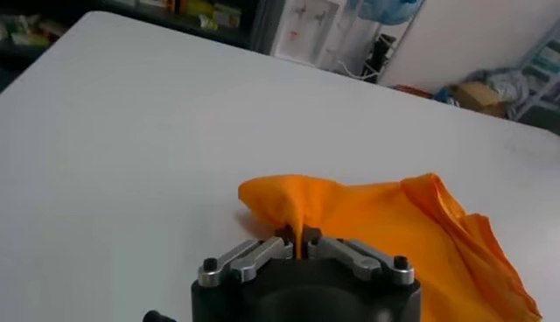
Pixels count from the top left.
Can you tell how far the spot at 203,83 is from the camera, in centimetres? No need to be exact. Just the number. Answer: 41
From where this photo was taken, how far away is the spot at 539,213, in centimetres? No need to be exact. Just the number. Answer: 46
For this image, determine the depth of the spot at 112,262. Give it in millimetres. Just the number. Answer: 199
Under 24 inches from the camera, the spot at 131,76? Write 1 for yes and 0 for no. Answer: 1
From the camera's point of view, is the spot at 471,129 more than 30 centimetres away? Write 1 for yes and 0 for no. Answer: 1
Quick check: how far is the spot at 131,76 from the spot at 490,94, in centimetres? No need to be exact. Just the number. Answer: 245
